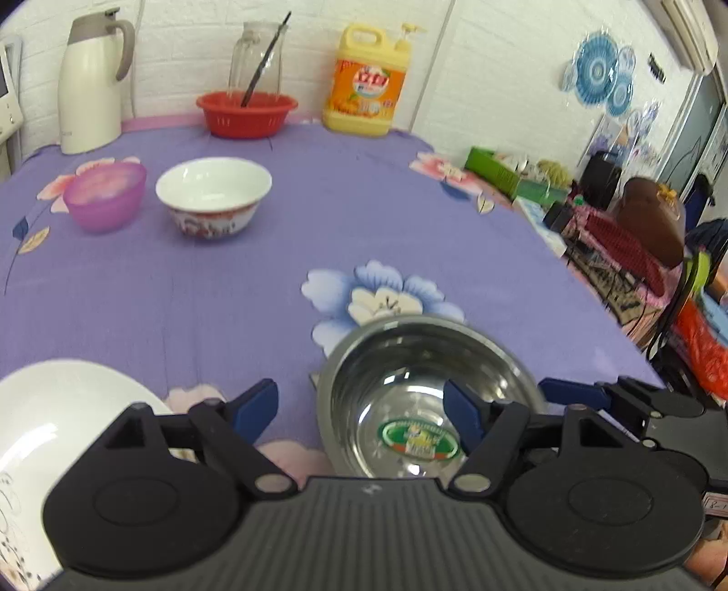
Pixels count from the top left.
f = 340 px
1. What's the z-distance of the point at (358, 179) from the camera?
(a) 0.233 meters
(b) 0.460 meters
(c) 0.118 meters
b
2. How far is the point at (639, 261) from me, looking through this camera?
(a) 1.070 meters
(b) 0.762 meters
b
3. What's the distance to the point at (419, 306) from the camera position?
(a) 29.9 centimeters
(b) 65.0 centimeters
a
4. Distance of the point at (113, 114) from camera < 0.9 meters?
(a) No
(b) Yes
b
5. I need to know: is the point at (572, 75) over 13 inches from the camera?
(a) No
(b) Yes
b
